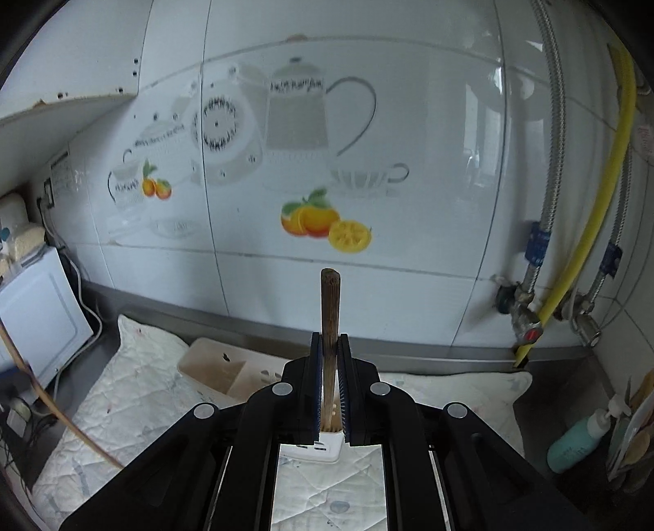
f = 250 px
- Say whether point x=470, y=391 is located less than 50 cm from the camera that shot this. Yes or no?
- Yes
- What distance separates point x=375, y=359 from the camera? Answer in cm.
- 32.1 cm
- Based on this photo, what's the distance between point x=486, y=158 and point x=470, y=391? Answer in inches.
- 12.3 in
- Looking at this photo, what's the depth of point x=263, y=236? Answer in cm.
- 28.6 cm
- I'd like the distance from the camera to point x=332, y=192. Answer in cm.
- 24.6 cm
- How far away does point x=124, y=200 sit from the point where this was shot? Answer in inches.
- 11.7 in
